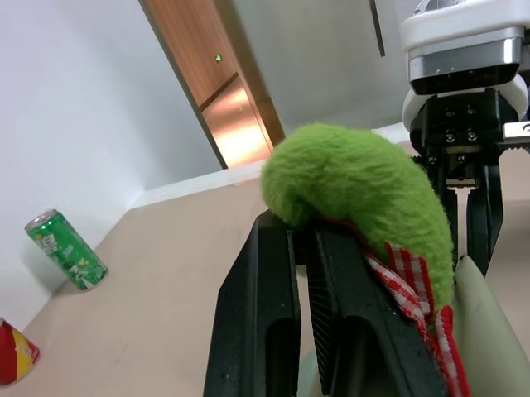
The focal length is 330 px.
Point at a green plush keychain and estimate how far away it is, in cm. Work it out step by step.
Pixel: (335, 173)
Edge pixels: (276, 147), (452, 246)
Size in the image = √((452 − 276)² + (246 − 147)²) = 202 px
Real size ≈ 4.6 cm
Distance = focal length × real size / size in the image = 330 × 4.6 / 202 = 7.5 cm
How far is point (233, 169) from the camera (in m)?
0.764
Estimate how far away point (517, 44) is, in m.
0.140
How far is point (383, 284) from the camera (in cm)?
6.5
